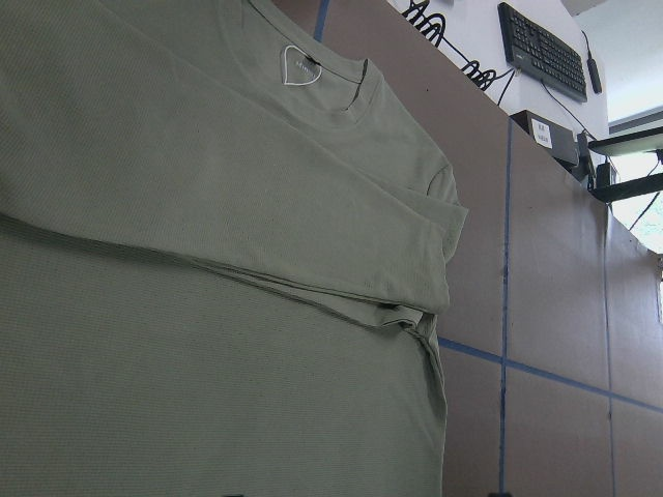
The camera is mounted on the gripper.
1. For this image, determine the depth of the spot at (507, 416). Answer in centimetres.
65cm.
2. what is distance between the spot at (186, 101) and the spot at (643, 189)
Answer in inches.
42in.
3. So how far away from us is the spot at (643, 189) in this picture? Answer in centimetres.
107cm.
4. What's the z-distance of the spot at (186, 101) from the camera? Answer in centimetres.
39cm.
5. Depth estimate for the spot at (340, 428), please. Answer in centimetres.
45cm.
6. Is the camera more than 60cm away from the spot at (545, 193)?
Yep.
